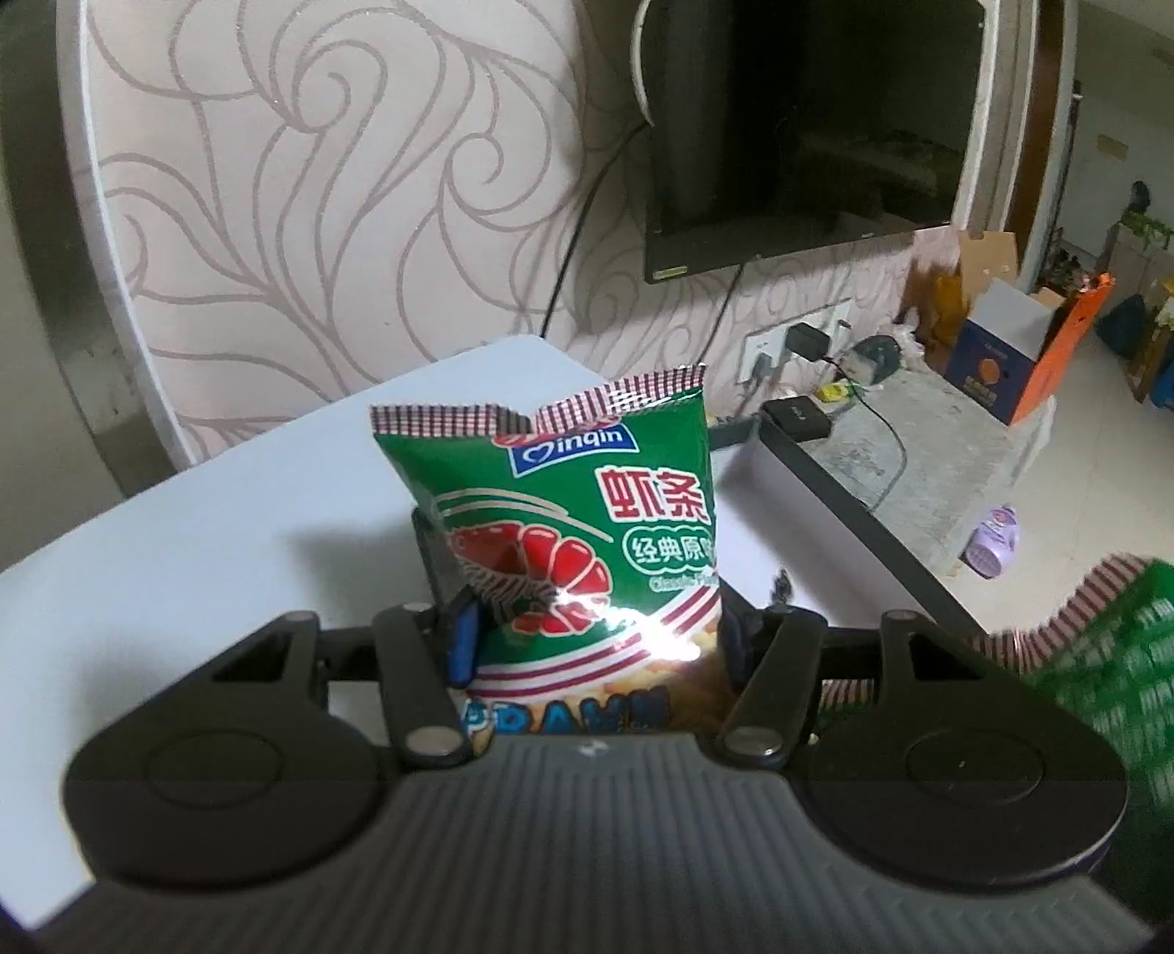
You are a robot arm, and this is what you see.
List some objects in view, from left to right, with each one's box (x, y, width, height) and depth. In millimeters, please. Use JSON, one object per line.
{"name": "black flat-screen television", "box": [634, 0, 351, 282], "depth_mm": 482}
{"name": "blue and orange cardboard box", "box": [944, 274, 170, 150], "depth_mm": 929}
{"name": "brown cardboard box", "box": [958, 232, 61, 75], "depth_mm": 995}
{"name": "purple plastic bottle", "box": [963, 505, 57, 74], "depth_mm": 1213}

